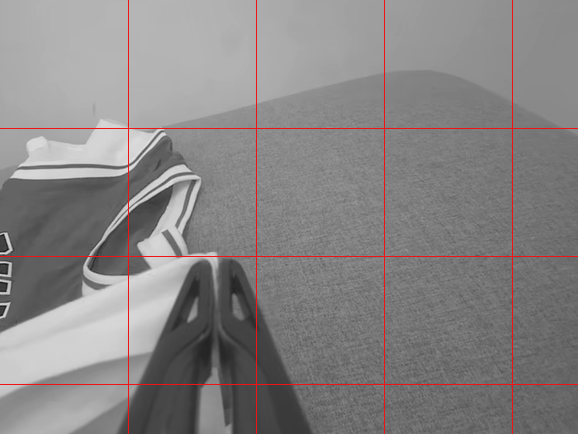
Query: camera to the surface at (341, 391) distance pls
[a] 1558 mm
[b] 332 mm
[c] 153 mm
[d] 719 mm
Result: c
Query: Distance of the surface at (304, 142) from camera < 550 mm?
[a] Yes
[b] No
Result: a
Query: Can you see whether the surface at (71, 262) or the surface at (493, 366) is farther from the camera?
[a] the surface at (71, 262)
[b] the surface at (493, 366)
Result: a
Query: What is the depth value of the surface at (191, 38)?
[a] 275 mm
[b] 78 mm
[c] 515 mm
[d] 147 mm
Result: c
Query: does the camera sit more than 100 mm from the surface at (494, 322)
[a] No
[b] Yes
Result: b
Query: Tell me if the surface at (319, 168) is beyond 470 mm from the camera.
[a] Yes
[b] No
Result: b
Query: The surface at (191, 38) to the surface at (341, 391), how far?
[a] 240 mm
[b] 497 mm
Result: b
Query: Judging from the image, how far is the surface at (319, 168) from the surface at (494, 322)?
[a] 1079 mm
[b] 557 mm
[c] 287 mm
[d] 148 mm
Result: d
